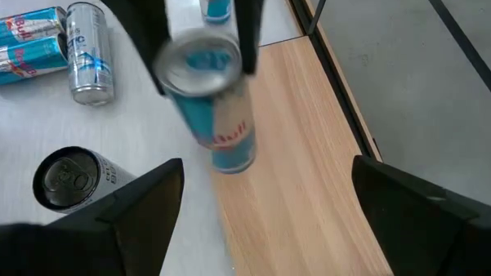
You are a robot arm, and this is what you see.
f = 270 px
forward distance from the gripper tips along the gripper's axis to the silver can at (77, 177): 10.1 centimetres.
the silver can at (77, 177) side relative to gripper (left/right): Left.
